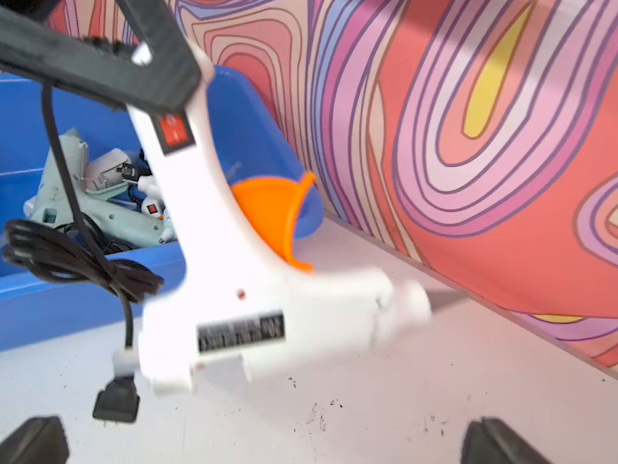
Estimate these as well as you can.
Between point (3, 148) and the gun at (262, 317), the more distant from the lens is point (3, 148).
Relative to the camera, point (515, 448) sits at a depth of eight centimetres.
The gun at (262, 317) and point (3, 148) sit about fifty-five centimetres from each other.
